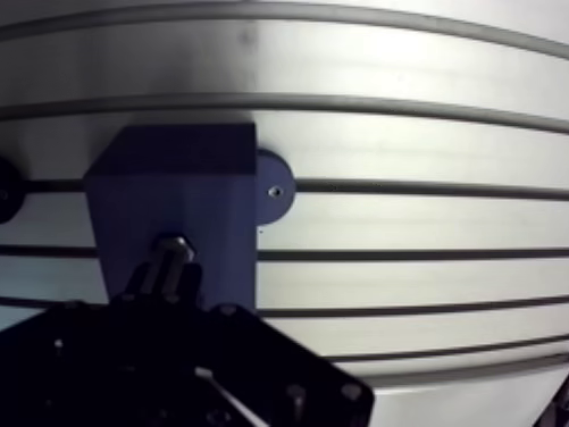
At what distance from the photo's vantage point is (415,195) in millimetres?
264

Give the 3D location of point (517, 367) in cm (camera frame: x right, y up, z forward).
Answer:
(22.4, -14.3, 35.3)

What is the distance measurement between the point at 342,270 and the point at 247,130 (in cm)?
11.8

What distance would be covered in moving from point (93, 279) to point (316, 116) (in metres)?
0.19

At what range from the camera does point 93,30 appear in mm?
202

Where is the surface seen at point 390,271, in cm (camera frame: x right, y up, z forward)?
(7.3, -4.0, 29.2)

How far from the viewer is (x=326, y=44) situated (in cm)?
21.7

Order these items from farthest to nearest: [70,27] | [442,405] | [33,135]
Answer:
[442,405] > [33,135] > [70,27]

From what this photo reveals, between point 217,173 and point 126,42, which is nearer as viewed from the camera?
point 217,173

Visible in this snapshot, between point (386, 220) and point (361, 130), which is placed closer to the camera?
point (361, 130)

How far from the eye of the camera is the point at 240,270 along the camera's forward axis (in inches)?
7.73

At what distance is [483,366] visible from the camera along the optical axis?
354 mm

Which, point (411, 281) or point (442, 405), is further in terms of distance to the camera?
point (442, 405)

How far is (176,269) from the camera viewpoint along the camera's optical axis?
0.16 metres

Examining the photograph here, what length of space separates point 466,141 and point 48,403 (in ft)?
0.82

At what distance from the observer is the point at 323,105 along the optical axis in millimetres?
238

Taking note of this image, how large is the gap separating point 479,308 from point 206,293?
9.08 inches

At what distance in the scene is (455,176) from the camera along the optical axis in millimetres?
258

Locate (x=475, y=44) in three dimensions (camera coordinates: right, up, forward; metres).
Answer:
(0.110, 0.096, 0.219)

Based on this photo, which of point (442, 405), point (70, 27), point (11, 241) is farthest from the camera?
point (442, 405)

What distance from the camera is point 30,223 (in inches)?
10.06

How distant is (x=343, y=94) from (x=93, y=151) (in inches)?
5.78

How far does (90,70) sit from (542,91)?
0.885ft
